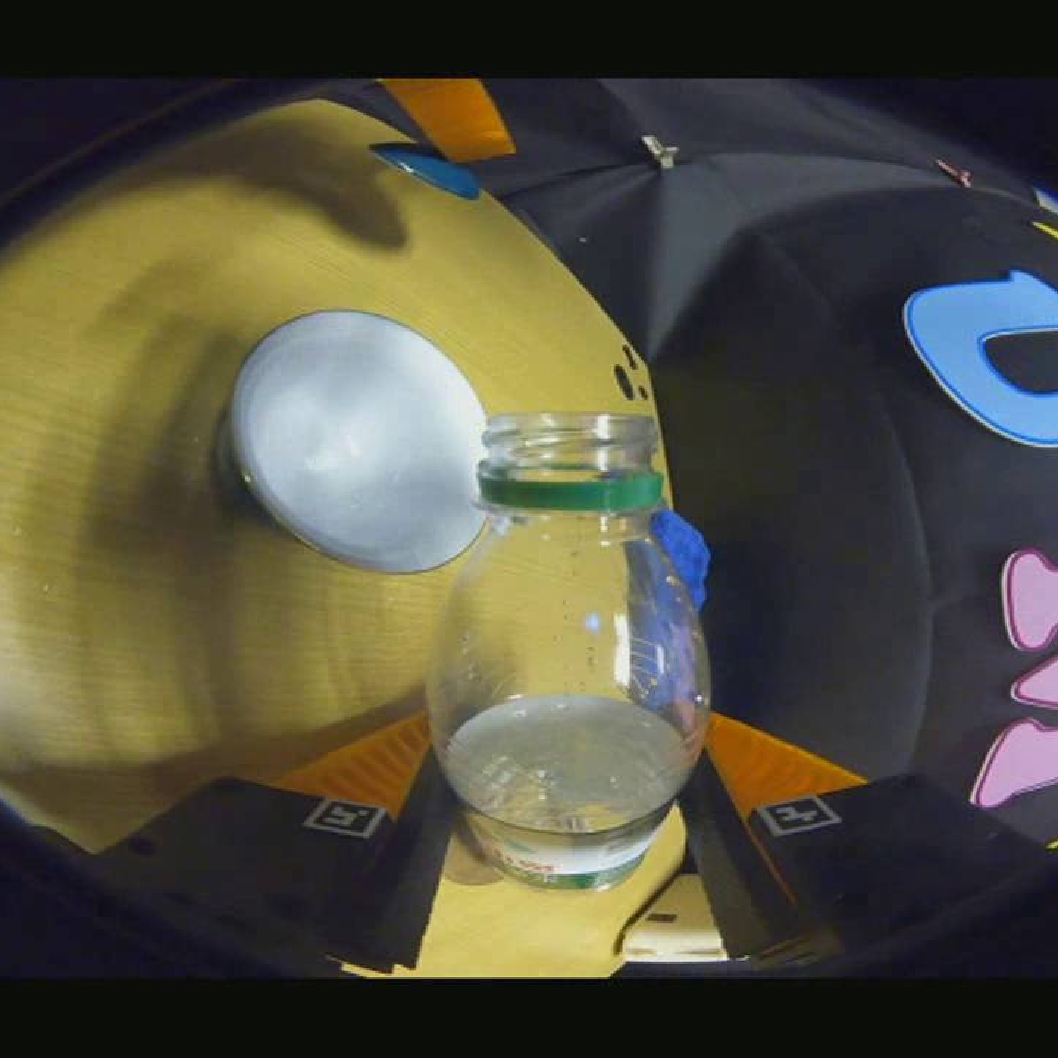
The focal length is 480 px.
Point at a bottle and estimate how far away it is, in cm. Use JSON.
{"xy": [566, 681], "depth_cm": 9.0}
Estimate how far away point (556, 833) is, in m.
0.095
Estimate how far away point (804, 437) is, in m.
0.447
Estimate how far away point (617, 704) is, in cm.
9.1
